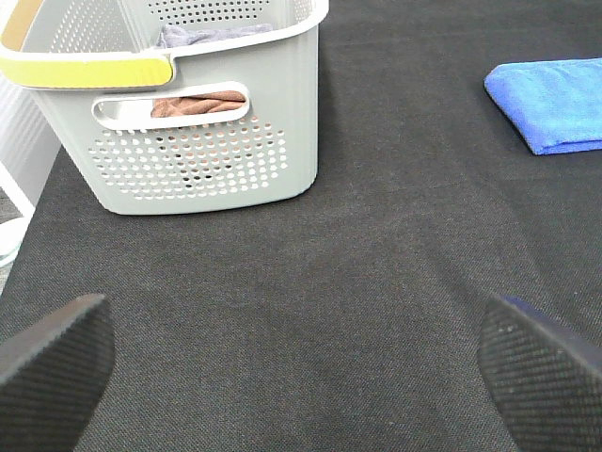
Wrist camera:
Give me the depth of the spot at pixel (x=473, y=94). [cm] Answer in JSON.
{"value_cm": 52}
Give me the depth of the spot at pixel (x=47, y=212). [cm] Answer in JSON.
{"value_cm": 44}
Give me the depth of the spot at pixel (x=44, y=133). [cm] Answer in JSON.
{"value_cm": 53}
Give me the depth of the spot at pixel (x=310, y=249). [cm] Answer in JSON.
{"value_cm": 40}
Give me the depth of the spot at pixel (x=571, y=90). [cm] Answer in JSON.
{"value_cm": 49}
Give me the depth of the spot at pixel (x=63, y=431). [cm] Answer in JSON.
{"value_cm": 10}
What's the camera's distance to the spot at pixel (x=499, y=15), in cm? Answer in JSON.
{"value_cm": 62}
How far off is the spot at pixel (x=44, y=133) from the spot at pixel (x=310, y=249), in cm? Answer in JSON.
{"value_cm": 35}
